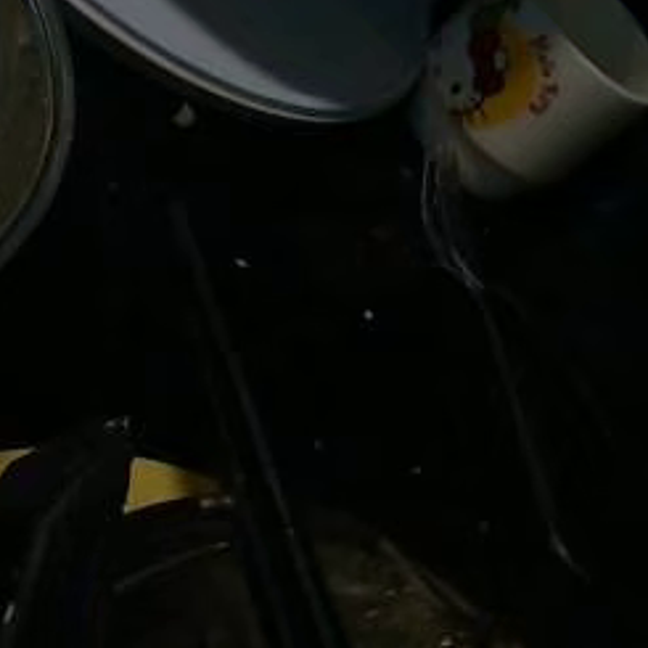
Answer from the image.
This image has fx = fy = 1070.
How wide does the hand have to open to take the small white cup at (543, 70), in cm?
I'd put it at 8.3 cm.
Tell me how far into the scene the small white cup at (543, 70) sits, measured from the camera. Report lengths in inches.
That's 15.0 in.
